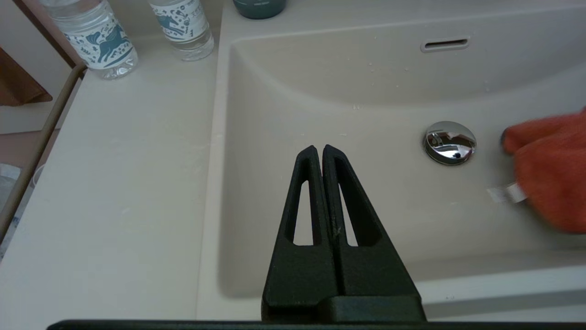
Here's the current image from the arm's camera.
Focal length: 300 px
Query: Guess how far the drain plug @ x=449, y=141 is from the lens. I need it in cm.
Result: Looks like 41.0 centimetres.
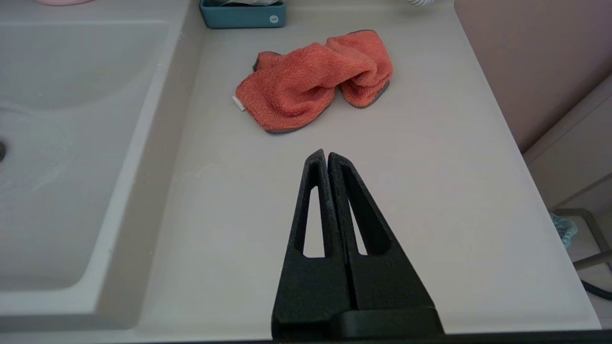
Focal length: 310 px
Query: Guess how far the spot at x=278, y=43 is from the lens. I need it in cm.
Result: Looks like 40.8 centimetres.
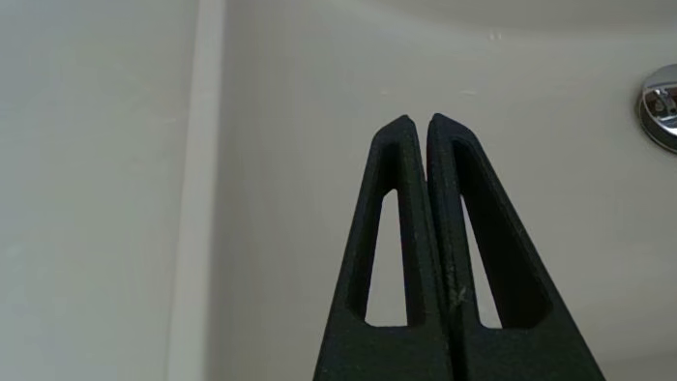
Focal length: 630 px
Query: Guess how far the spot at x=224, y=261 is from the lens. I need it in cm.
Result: Looks like 25.5 centimetres.
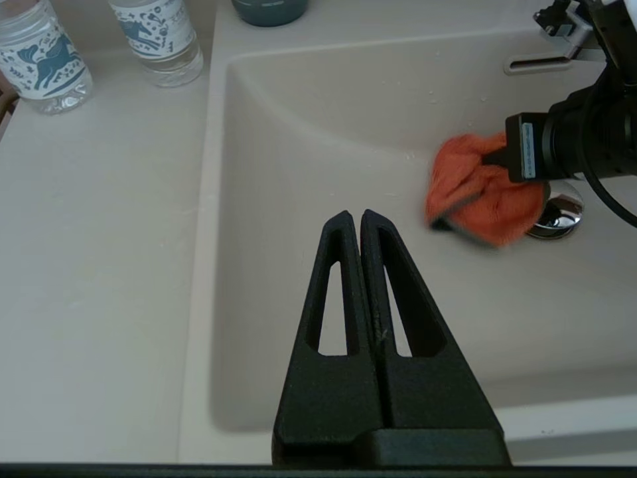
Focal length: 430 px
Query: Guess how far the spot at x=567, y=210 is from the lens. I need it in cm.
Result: Looks like 40.4 centimetres.
